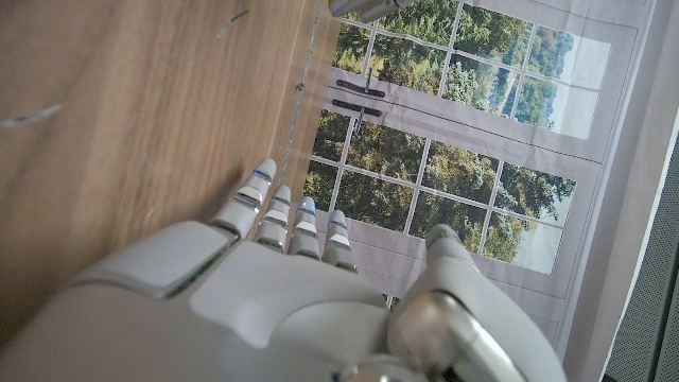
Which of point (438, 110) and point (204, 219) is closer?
point (204, 219)

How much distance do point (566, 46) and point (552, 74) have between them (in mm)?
75

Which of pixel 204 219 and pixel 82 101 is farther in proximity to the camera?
pixel 204 219

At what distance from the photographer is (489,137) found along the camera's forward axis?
60.2 centimetres

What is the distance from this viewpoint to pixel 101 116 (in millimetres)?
75

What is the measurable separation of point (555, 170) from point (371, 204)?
0.480 metres

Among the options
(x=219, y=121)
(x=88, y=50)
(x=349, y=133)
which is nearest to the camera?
(x=88, y=50)

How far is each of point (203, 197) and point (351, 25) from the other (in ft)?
1.996

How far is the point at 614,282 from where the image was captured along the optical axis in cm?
61.0

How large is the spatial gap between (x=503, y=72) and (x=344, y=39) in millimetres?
411

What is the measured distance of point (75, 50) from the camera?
6.4 cm

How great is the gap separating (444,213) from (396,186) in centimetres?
13.9

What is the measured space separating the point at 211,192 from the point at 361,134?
0.481m

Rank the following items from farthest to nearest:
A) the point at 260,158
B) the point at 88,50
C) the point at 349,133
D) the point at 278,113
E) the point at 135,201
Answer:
the point at 349,133 > the point at 278,113 > the point at 260,158 > the point at 135,201 > the point at 88,50

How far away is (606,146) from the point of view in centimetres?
60.4

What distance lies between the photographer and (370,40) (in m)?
0.592

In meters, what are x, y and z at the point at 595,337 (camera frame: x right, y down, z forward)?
(0.657, 0.334, 0.616)

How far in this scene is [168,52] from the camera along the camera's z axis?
9.4 centimetres

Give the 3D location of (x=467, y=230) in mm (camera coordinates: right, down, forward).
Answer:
(317, 74, 606)

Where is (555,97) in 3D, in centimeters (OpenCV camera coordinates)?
(54.1, -24.2, 60.4)

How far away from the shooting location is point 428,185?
59.8 cm

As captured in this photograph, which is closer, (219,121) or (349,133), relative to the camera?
(219,121)

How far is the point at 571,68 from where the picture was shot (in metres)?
0.602
